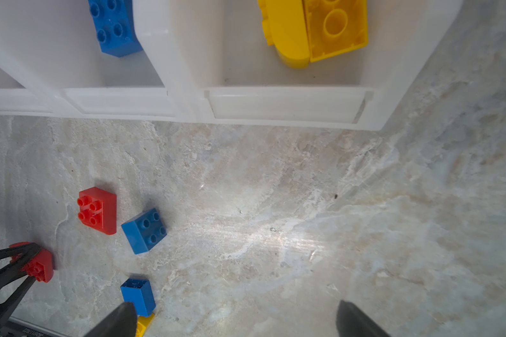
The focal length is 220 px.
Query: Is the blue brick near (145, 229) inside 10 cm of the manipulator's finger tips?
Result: no
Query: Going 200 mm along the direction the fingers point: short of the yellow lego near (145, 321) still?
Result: no
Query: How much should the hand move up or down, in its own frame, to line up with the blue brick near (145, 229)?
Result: down 3.9 cm
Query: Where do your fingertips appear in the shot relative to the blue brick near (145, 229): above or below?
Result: below
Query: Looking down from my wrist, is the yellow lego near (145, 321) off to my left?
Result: yes
